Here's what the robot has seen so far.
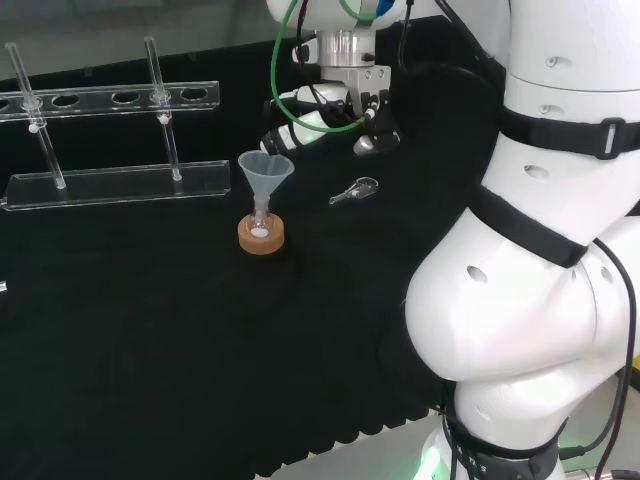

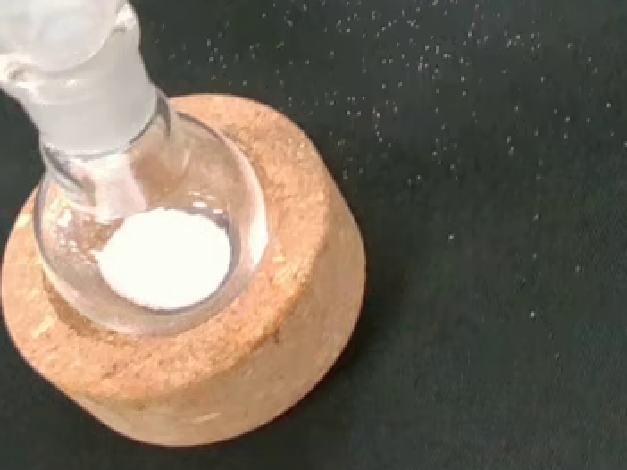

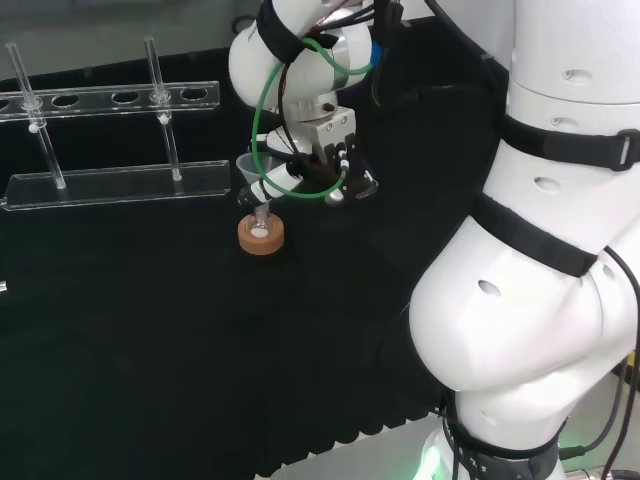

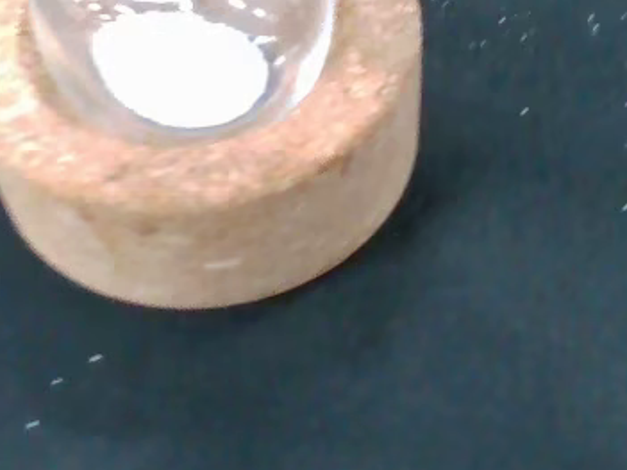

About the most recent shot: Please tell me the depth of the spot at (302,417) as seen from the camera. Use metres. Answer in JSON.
{"answer_m": 0.173}
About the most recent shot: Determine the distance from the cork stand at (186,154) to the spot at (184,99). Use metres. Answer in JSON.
{"answer_m": 0.010}
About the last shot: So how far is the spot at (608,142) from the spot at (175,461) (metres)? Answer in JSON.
{"answer_m": 0.099}
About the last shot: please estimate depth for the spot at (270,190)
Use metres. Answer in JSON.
{"answer_m": 0.165}
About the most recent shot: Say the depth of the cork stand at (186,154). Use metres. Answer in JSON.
{"answer_m": 0.167}
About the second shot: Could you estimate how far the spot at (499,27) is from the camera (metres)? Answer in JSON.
{"answer_m": 0.282}
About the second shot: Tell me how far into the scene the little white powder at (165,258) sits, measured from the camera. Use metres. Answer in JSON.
{"answer_m": 0.226}
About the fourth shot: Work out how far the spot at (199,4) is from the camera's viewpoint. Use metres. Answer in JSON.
{"answer_m": 0.167}
